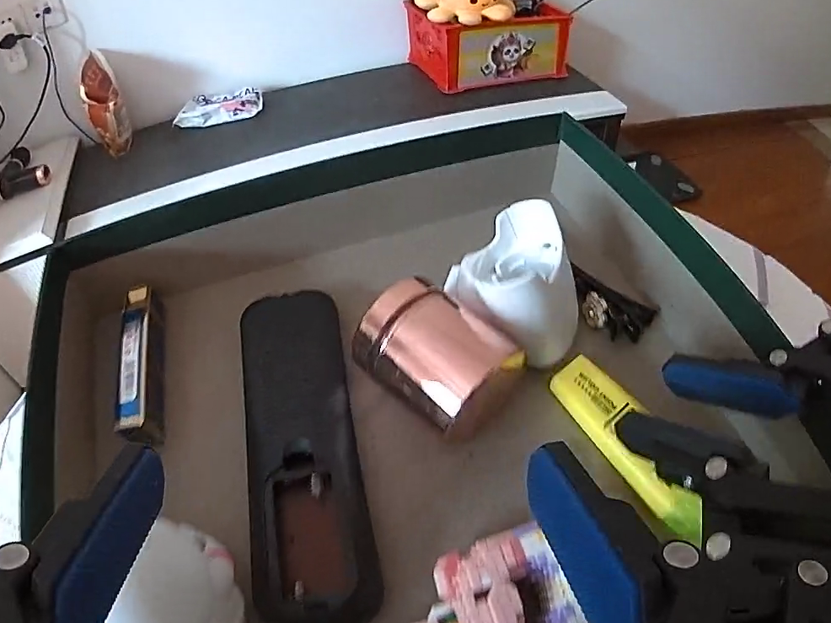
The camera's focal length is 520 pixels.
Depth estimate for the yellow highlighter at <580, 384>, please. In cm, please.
That's 19.5 cm.
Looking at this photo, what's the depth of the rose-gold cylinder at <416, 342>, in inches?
Roughly 7.1 in from the viewpoint.
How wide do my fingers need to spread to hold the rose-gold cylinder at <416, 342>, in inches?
Somewhere near 1.5 in.
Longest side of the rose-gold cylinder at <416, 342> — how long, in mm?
I'd say 61 mm.
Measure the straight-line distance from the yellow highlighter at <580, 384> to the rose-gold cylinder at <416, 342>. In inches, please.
~3.0 in
